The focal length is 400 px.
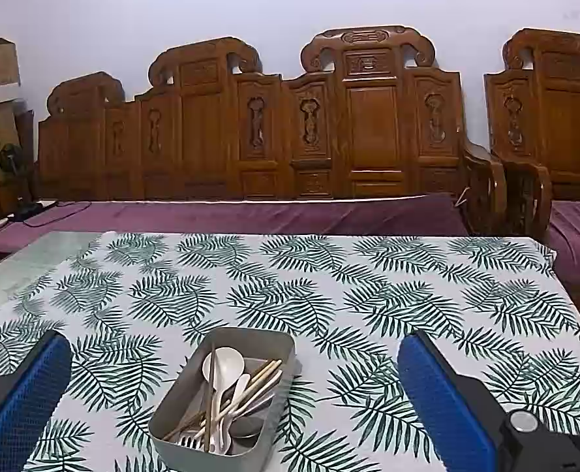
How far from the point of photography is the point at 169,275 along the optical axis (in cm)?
80.7

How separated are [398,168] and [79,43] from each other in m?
1.692

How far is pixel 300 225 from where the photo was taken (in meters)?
1.309

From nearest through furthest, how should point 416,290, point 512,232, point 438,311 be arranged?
1. point 438,311
2. point 416,290
3. point 512,232

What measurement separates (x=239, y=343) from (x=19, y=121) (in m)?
2.206

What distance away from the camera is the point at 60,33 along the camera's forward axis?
5.643 ft

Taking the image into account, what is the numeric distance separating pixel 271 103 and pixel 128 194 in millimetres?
807

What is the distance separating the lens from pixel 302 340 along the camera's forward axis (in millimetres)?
587

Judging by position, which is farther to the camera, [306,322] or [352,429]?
[306,322]

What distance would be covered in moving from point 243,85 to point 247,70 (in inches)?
2.67

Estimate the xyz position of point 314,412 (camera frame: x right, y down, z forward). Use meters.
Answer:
(0.035, 0.212, 0.453)

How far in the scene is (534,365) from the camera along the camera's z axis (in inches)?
18.43

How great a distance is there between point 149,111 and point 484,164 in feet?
4.687

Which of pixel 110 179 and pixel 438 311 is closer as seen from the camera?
pixel 438 311

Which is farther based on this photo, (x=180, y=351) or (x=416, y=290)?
(x=416, y=290)

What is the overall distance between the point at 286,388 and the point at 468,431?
422 mm

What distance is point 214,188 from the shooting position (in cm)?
166.8

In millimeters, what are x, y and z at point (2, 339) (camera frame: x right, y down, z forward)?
(-530, 203, 595)

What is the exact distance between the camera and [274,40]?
4.967 ft

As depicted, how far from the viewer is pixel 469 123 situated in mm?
1433

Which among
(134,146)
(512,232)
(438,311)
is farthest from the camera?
(134,146)

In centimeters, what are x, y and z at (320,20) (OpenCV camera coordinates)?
(14.3, -85.3, 144.1)

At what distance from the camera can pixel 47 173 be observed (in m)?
1.924
